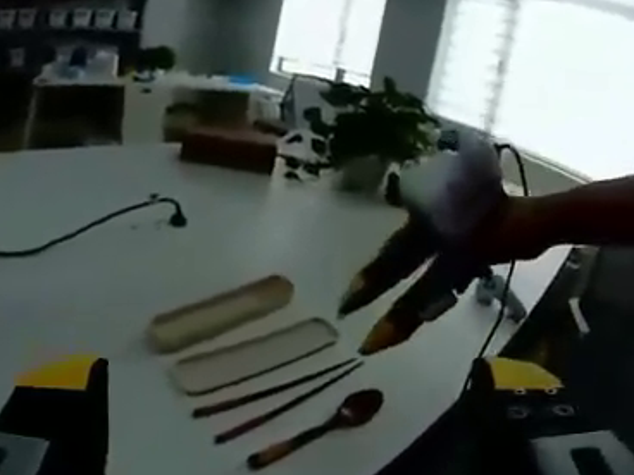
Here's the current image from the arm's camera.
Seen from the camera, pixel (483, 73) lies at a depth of 239.2 centimeters.
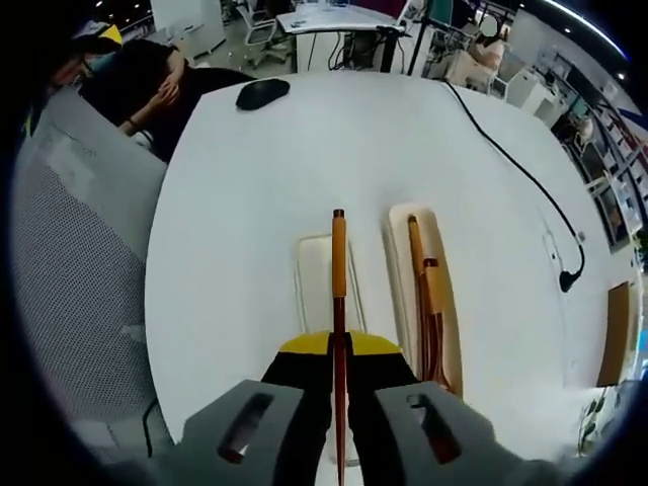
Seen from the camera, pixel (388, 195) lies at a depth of 23.1 centimeters.
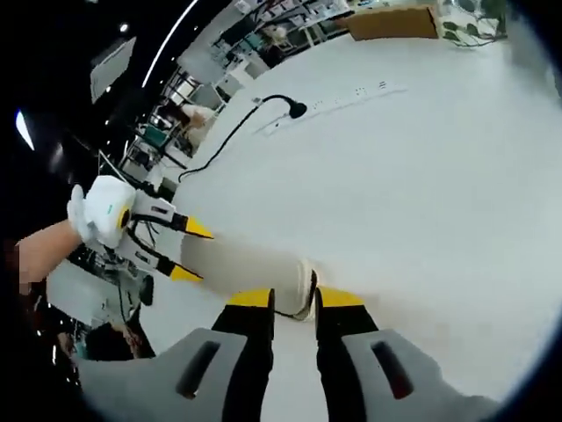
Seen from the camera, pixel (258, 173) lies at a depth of 30.9 centimeters.
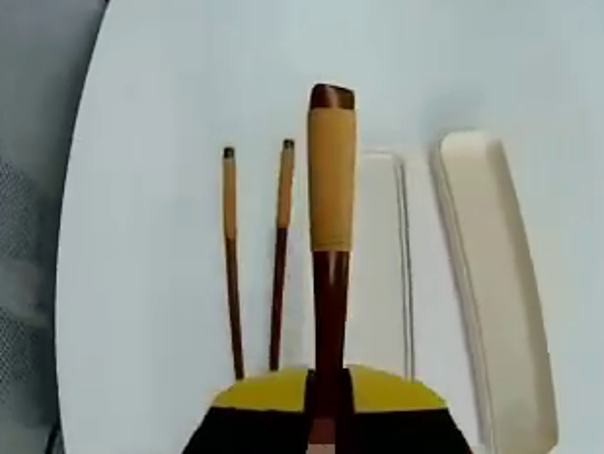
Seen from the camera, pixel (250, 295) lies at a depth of 25.7 centimeters.
